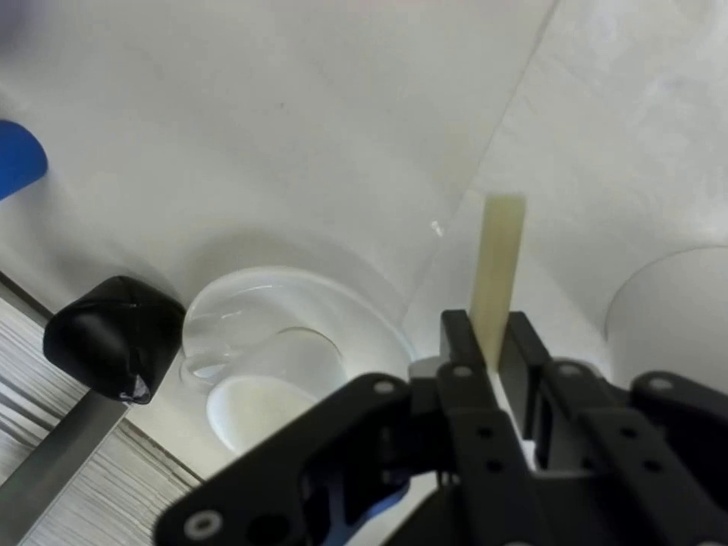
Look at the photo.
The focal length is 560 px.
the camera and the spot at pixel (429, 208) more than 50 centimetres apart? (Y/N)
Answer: N
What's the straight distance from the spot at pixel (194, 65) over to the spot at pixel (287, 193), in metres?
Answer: 0.062 metres
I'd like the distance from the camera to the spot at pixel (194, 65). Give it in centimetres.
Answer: 22.3 centimetres
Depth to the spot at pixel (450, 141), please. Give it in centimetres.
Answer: 21.1 centimetres
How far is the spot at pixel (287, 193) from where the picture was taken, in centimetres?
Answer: 24.5 centimetres
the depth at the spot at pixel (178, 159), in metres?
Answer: 0.250 metres
